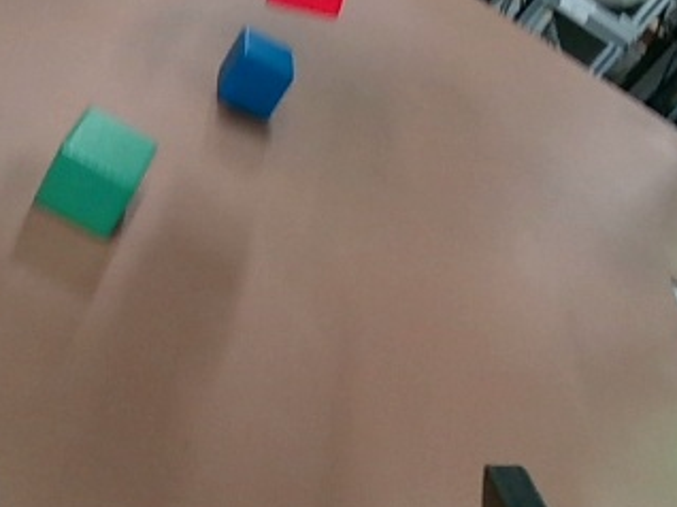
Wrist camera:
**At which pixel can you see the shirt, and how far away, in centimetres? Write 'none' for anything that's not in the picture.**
none

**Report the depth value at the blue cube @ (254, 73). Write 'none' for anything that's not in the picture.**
68.6 cm

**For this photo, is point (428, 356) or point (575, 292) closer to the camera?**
point (428, 356)

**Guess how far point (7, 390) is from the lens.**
40.1 cm

